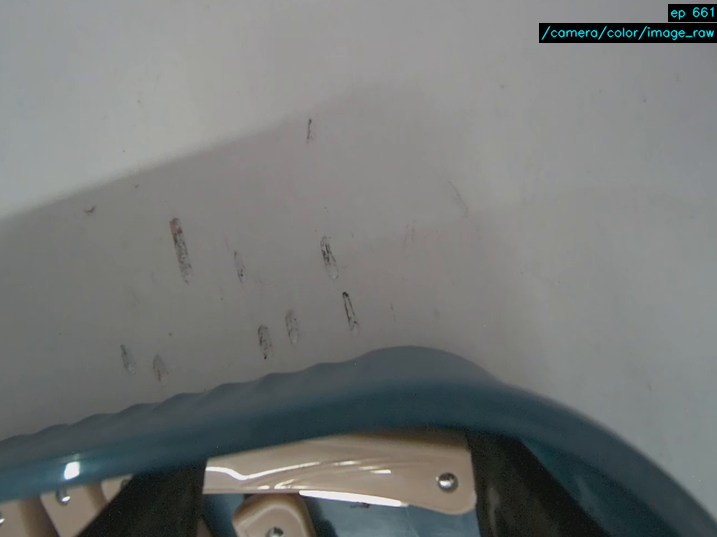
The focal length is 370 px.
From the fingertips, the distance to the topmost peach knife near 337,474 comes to 2 cm.
